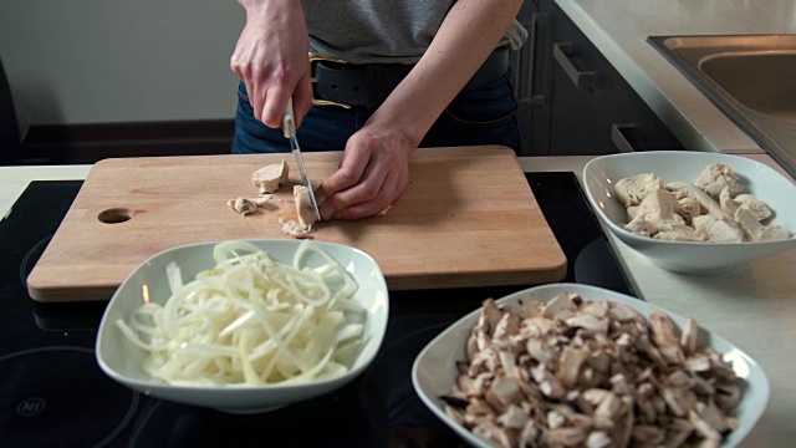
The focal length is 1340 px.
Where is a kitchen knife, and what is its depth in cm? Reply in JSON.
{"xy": [297, 153], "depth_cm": 133.1}
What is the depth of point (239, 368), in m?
1.047
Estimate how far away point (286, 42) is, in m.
1.361
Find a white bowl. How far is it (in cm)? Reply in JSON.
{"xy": [233, 396], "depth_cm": 101.1}
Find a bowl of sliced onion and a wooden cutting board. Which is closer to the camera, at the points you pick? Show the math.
Bowl of sliced onion: pixel (245, 324), depth: about 105.6 cm
Wooden cutting board: pixel (404, 240), depth: about 126.9 cm
Comparison: 105.6 < 126.9
Answer: bowl of sliced onion
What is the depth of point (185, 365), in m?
1.048
